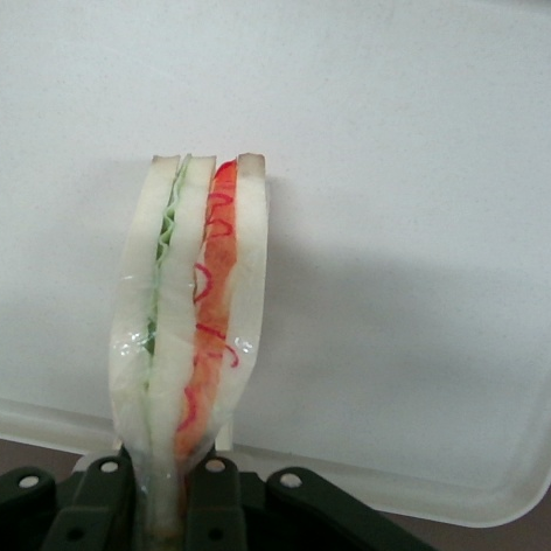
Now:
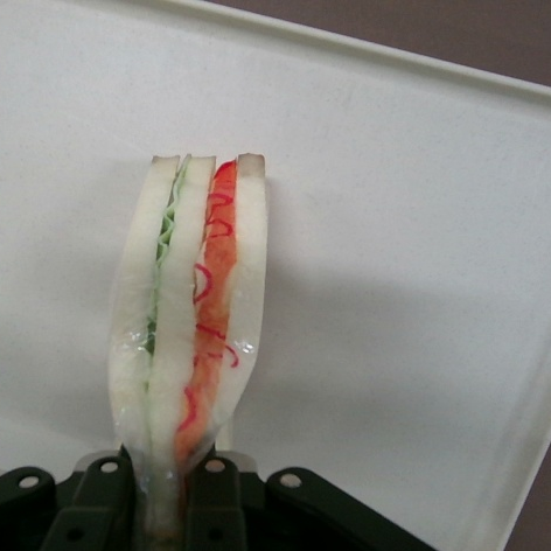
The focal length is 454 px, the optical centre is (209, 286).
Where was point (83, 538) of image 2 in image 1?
on the gripper
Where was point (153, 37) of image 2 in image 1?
out of view
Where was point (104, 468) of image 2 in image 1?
on the gripper
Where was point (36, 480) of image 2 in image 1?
on the gripper
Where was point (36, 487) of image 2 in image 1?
on the gripper
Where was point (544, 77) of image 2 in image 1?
out of view
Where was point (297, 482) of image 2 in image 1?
on the gripper
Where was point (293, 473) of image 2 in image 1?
on the gripper
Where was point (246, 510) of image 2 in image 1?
on the gripper
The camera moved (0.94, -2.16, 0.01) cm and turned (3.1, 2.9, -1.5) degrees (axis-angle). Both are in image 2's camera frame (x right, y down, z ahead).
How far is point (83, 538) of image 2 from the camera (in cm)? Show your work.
In image 1: it moves with the camera, so can't triangulate
Estimated depth ≈ 8.4 cm
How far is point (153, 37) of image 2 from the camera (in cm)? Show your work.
In image 1: out of view, so can't triangulate
Estimated depth ≈ 20.0 cm
